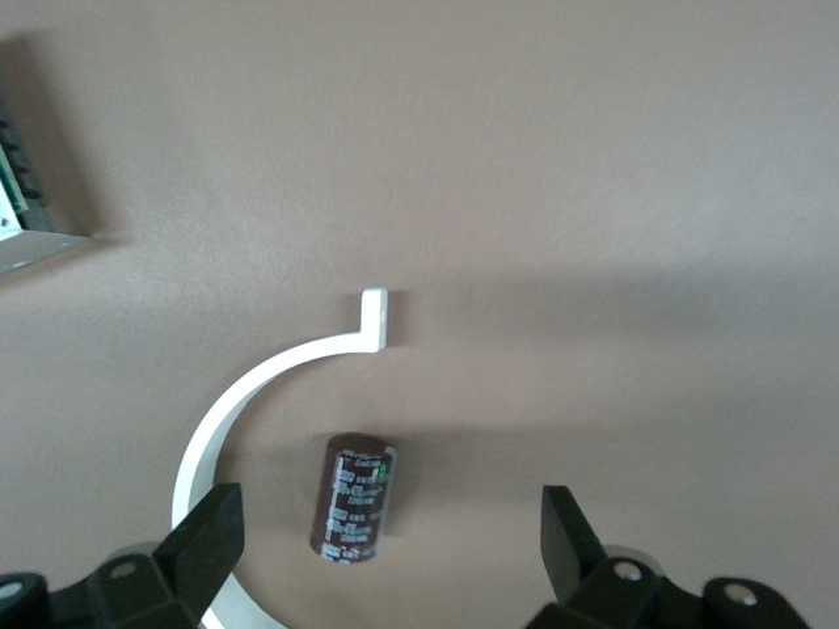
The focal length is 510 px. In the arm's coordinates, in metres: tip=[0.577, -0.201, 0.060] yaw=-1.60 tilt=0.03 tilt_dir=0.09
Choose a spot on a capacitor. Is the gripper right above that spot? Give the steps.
Capacitor: pixel (359, 461)
Spot straight below the gripper: (401, 447)
Offset right in the picture ≈ -0.016 m
Offset up in the picture ≈ 0.002 m
Picture right, in the arm's axes = (cos(yaw), sin(yaw)) = (cos(-1.60), sin(-1.60)) = (-0.029, -1.000)
Picture up, in the arm's axes = (-sin(yaw), cos(yaw)) = (1.000, -0.029)
Move = offset right × picture right + offset up × picture up = -0.016 × (-0.029, -1.000) + 0.002 × (1.000, -0.029) = (0.002, 0.016) m
New position = tip + move = (0.577, -0.201) + (0.002, 0.016) = (0.579, -0.185) m
Length of the move = √(0.002² + 0.016²) = 0.016 m
Lined up (within 0.02 m)? 0.016 < 0.02, so yes
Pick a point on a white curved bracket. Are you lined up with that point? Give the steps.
White curved bracket: pixel (234, 608)
Spot straight below the gripper: (401, 447)
Offset right in the picture ≈ -0.077 m
Offset up in the picture ≈ -0.069 m
Picture right, in the arm's axes = (cos(yaw), sin(yaw)) = (cos(-1.60), sin(-1.60)) = (-0.029, -1.000)
Picture up, in the arm's axes = (-sin(yaw), cos(yaw)) = (1.000, -0.029)
Move = offset right × picture right + offset up × picture up = -0.077 × (-0.029, -1.000) + (-0.069) × (1.000, -0.029) = (-0.067, 0.079) m
New position = tip + move = (0.577, -0.201) + (-0.067, 0.079) = (0.510, -0.122) m
Length of the move = √((-0.067)² + 0.079²) = 0.104 m
Lined up (within 0.02 m)? 0.104 ≥ 0.02, so no
